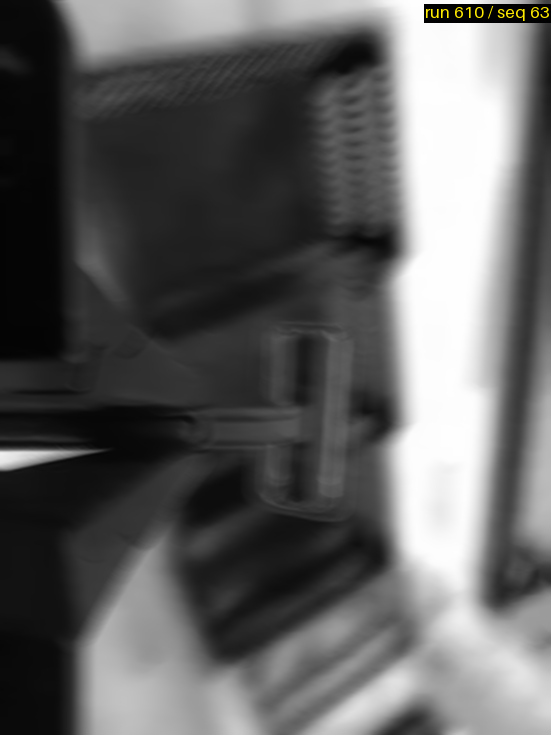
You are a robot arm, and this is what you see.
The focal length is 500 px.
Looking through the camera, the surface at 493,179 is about 352 mm away.
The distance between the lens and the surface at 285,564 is 371 mm.
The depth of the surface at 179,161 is 249 mm.
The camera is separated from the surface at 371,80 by 241 mm.
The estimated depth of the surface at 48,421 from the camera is 92 mm.
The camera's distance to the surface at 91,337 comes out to 60 mm.
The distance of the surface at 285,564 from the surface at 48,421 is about 316 mm.
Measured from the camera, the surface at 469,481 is 457 mm away.
